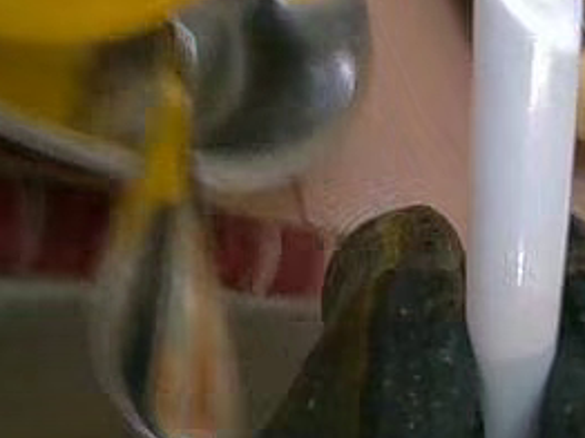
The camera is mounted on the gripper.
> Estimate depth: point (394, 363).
approx. 62 millimeters
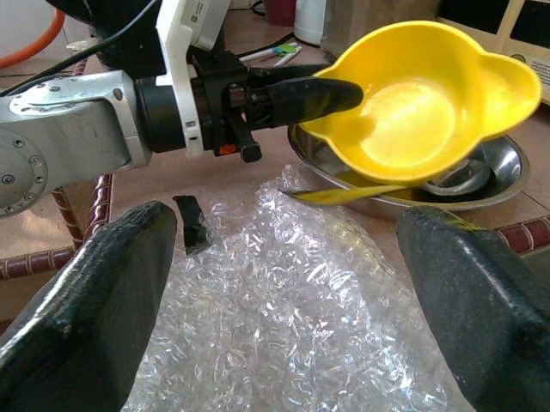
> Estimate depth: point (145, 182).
approx. 259 millimeters
